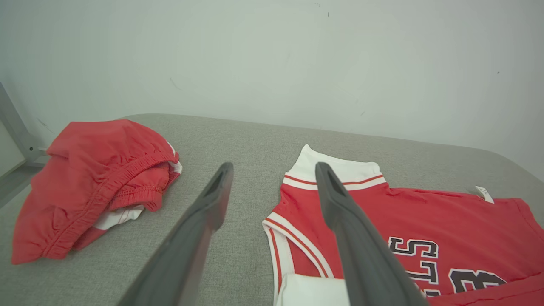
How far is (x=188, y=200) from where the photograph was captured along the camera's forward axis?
0.855ft

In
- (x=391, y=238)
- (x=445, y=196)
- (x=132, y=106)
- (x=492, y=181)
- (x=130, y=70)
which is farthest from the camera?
(x=132, y=106)

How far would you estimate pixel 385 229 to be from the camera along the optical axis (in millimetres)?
258

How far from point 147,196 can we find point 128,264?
0.07m

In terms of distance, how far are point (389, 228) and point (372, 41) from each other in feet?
1.58

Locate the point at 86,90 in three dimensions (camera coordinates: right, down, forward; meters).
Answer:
(-0.545, -0.174, 0.595)

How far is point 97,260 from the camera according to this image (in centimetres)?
19.7

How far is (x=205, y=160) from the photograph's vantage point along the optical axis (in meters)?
0.33

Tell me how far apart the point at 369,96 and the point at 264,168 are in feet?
1.51

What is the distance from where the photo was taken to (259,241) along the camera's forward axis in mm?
229

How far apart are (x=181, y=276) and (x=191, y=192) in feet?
0.75

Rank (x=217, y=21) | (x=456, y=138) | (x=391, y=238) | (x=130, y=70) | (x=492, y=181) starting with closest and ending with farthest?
(x=391, y=238)
(x=492, y=181)
(x=217, y=21)
(x=130, y=70)
(x=456, y=138)

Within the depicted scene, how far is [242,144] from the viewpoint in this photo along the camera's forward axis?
37.4cm

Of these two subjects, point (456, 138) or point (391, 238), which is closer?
point (391, 238)

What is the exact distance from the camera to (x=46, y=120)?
0.65 meters

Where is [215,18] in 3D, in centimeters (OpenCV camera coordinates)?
(-13.1, -31.9, 49.8)

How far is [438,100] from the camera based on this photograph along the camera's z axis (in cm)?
61.9

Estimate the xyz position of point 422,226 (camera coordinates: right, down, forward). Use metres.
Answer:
(0.201, 0.103, 0.263)

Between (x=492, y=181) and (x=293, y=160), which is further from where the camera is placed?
(x=492, y=181)

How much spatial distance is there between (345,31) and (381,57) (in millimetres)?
126

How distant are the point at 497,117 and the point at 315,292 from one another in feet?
2.95

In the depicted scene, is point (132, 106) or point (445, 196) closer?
point (445, 196)

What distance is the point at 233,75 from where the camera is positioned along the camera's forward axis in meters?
0.57
